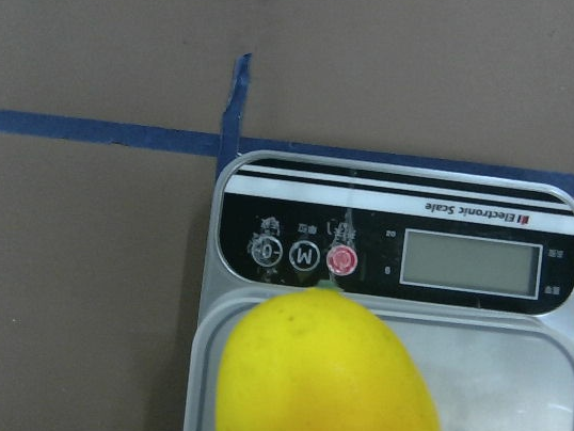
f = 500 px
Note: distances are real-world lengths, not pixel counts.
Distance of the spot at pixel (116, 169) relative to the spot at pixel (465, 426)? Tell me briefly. roughly 17.3 cm
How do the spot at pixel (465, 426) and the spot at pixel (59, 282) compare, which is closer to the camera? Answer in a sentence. It looks like the spot at pixel (465, 426) is nearer.
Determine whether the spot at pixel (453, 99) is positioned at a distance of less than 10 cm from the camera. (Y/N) N.
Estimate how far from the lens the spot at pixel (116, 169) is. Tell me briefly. 21.4 cm from the camera.
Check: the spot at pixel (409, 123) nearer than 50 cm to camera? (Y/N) Y.
